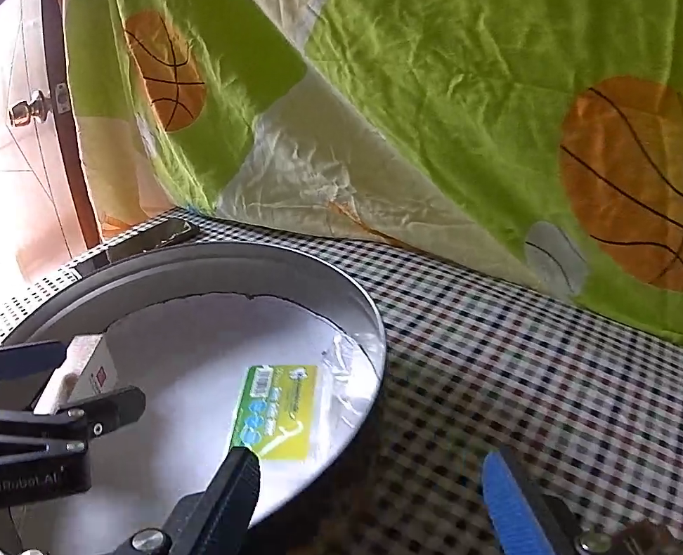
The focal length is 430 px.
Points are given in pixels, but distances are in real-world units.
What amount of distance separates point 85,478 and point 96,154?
1.966 feet

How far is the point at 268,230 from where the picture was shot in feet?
1.66

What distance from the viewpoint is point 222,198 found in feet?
1.59

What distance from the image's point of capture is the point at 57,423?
13.7 cm

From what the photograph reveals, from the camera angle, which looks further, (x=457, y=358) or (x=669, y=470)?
(x=457, y=358)

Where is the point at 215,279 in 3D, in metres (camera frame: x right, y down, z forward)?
(-0.102, 0.000, 0.339)

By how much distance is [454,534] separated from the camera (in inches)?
7.11

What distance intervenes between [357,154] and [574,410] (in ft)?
0.95

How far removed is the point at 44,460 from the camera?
0.12 meters

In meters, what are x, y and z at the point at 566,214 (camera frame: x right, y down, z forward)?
(0.175, -0.055, 0.306)

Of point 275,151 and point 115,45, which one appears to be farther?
point 115,45

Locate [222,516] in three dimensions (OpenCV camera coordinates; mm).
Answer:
(-26, 48, 77)

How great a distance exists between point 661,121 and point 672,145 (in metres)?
0.02

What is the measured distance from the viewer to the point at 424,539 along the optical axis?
0.18 metres

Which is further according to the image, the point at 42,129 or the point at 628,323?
the point at 42,129

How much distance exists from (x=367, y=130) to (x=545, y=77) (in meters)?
0.17

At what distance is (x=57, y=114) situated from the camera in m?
0.58

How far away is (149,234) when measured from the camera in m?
0.51

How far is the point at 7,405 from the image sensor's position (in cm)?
21.9

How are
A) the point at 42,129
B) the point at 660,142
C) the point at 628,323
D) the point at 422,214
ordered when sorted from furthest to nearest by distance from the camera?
the point at 42,129 → the point at 422,214 → the point at 628,323 → the point at 660,142

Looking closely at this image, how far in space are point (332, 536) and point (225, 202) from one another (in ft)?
1.30

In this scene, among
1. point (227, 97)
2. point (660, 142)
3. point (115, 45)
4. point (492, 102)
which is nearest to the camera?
point (660, 142)

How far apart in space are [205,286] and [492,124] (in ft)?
0.85
